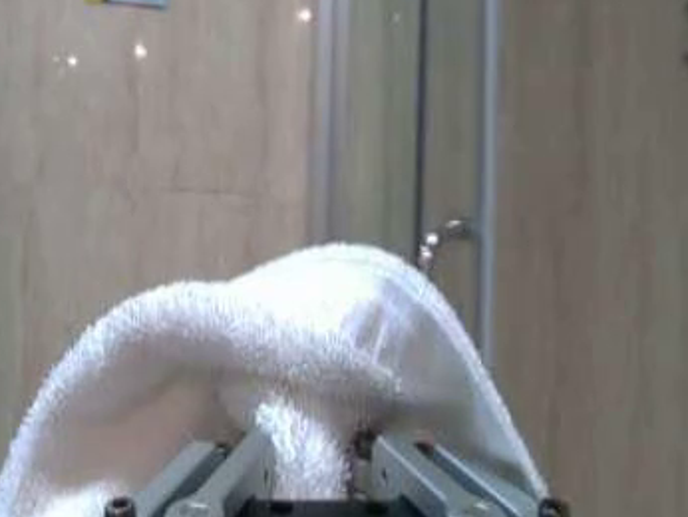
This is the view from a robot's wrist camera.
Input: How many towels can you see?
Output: Just one
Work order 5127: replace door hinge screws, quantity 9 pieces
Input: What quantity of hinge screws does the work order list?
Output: 9 pieces
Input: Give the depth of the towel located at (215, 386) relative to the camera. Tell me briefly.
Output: From the viewpoint of this photo, the towel located at (215, 386) is 6.6 inches away.
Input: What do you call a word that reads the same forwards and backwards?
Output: A word that reads the same in both directions is called a palindrome.
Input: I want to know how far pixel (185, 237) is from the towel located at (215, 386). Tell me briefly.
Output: Between pixel (185, 237) and the towel located at (215, 386), the distance is 32.3 inches.
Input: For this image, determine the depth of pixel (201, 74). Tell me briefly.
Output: From the lens, pixel (201, 74) is about 38.1 inches away.
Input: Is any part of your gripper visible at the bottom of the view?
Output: Yes, it is
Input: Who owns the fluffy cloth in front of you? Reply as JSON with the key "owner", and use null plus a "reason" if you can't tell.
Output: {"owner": null, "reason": "The photo doesn't show who owns the cloth."}
